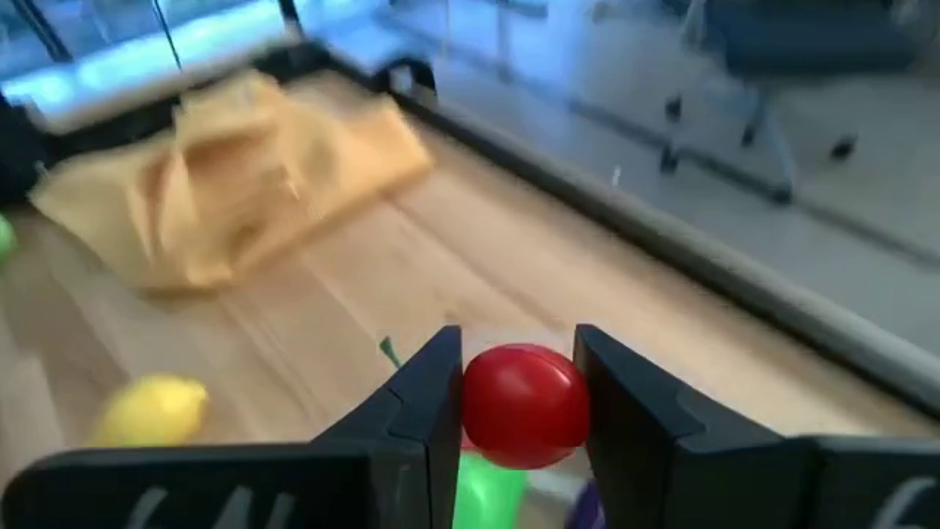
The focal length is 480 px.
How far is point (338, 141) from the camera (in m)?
0.436
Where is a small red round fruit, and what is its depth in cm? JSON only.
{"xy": [526, 404], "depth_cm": 8.6}
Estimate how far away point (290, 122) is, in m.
0.516
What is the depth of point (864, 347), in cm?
29.6
